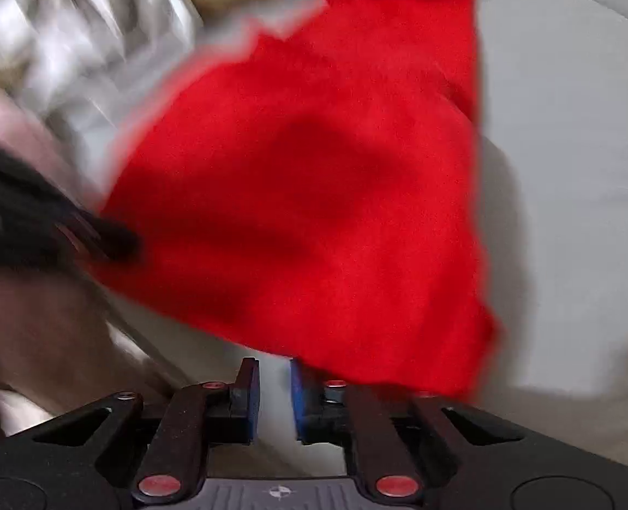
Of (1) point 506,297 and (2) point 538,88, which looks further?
(2) point 538,88

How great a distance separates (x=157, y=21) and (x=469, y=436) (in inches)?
18.24

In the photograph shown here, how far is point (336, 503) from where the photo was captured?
0.170ft

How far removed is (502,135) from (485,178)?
2.01 inches

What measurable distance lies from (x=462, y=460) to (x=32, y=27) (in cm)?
46.8

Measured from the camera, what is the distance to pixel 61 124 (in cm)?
30.2

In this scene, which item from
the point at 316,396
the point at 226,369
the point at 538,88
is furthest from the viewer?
the point at 538,88

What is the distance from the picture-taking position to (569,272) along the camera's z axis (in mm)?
225

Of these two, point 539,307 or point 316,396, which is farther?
point 539,307

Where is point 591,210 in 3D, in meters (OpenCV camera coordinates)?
(0.202, -0.033, 0.243)

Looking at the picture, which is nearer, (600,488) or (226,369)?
(600,488)

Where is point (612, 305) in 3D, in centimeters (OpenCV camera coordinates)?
(18.9, 3.0, 20.4)

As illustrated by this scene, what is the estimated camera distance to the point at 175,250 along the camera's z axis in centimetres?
21.5

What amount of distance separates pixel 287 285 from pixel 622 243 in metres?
0.229

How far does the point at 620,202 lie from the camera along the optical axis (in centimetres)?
23.9

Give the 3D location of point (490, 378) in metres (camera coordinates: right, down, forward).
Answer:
(0.094, 0.064, 0.194)

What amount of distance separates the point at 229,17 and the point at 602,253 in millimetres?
412

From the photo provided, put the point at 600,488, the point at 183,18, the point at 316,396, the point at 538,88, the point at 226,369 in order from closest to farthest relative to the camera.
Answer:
the point at 600,488 → the point at 316,396 → the point at 226,369 → the point at 538,88 → the point at 183,18

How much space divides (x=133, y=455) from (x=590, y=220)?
0.295 m

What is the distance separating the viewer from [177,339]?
0.200m

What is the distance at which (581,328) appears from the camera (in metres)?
0.204

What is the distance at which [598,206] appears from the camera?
0.244 meters

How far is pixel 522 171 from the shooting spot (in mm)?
262
